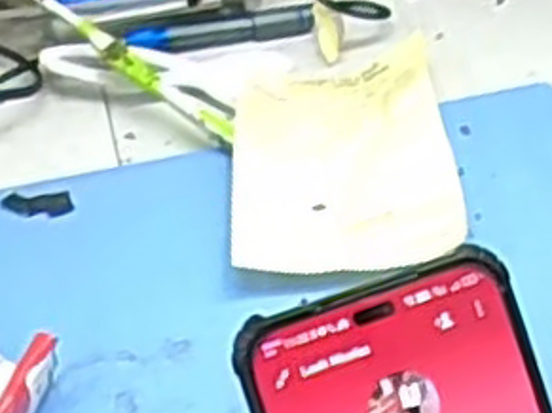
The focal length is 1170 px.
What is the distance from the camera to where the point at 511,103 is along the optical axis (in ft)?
1.928

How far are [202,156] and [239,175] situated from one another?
2.9 cm

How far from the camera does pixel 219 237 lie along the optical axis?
0.520 m

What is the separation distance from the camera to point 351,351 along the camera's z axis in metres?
0.312

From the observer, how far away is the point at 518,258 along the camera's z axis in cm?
50.7

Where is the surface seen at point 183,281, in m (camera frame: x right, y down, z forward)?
(-0.039, 0.032, 0.510)

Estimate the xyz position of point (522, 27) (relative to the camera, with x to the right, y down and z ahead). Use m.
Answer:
(0.140, -0.102, 0.655)

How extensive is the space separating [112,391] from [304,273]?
9.2 centimetres

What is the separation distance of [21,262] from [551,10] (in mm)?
331

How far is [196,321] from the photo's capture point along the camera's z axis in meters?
0.493

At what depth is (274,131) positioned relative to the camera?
56.1 centimetres

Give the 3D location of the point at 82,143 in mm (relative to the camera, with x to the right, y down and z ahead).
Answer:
(-95, -32, 600)

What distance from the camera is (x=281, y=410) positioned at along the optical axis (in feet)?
1.015

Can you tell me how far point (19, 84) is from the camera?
0.620 m

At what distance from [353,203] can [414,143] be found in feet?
0.142

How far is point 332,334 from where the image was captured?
1.025 feet
